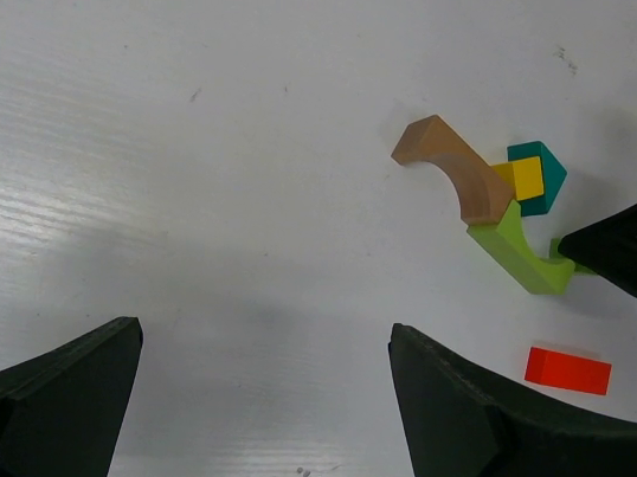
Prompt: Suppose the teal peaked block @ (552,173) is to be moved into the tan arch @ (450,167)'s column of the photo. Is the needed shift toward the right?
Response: no

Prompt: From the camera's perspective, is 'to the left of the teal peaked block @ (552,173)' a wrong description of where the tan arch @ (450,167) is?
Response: no

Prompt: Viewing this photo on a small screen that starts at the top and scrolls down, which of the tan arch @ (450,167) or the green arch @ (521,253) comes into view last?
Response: the green arch

